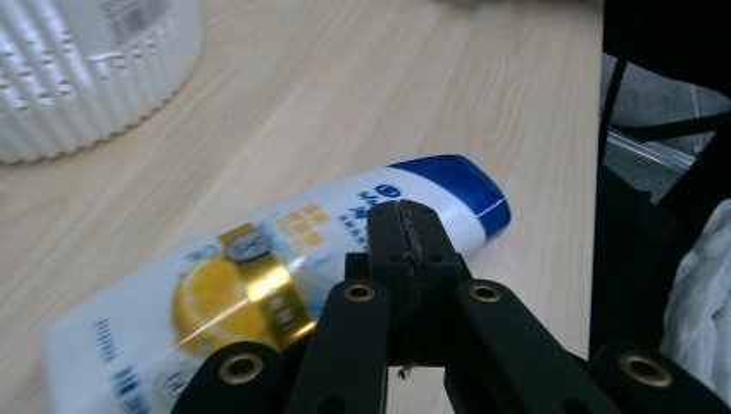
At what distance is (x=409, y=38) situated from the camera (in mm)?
272

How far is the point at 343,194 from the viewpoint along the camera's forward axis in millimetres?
151

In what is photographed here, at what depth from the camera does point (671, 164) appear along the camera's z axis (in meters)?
1.347

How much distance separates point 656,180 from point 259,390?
1.611 meters

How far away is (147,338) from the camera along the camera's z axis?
0.350ft

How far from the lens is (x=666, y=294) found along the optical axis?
25.9 cm

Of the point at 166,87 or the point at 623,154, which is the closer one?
the point at 166,87

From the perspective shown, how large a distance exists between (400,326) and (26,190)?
0.178 m

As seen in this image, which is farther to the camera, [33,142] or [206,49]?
[206,49]

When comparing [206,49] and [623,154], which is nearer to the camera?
[206,49]

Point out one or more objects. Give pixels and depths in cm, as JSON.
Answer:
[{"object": "yellow lemon label", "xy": [285, 276], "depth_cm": 12.3}]

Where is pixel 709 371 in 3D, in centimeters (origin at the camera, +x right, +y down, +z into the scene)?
(18.4, 8.8, 19.9)

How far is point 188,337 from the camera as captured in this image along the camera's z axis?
0.108 metres

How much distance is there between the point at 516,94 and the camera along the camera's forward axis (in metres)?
0.258

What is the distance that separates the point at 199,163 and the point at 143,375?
0.109 meters

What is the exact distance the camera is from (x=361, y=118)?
22.0 cm

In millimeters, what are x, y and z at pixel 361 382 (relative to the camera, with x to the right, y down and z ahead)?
(-1, 23, 50)

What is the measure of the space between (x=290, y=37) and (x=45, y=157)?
0.508 feet
